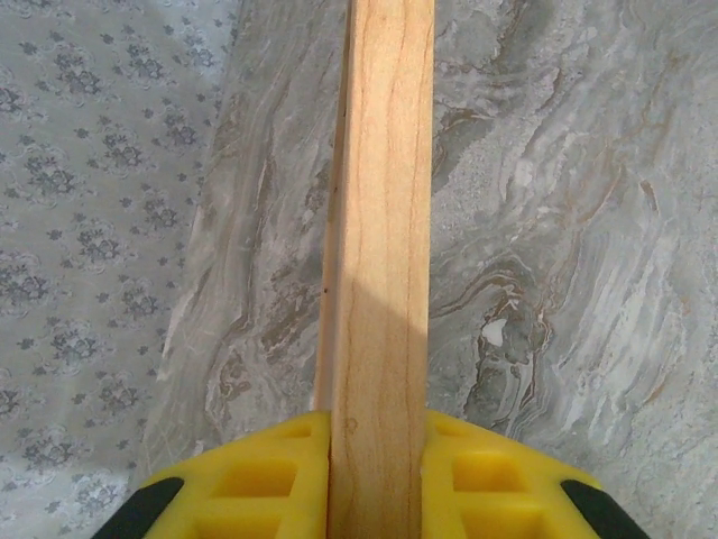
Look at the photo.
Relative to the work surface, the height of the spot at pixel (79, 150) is 14 centimetres.
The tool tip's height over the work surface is 27 centimetres.
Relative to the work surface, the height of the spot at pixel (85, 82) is 15 centimetres.
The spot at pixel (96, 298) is 9 centimetres above the work surface.
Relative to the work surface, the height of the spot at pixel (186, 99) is 4 centimetres.
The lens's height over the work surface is 35 centimetres.
